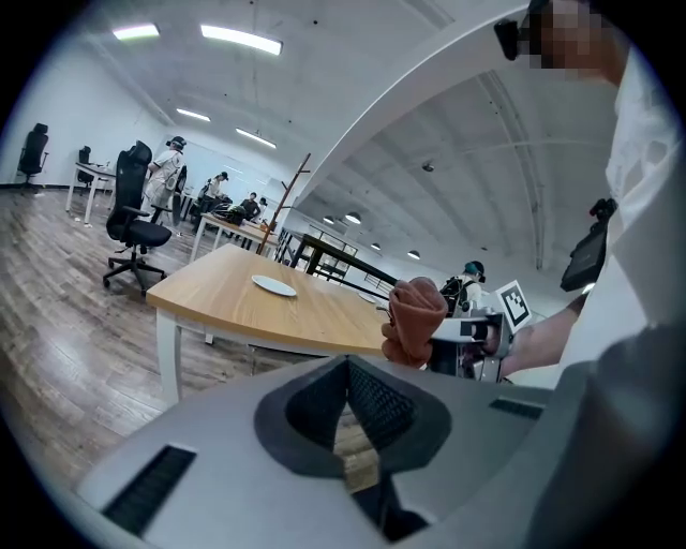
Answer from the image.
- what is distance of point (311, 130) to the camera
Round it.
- 3.16 metres
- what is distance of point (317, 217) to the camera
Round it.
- 5.93 metres
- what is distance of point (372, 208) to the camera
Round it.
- 5.63 metres
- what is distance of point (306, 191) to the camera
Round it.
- 4.19 metres
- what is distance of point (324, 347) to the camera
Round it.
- 0.42 metres
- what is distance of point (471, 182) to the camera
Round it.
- 2.63 metres
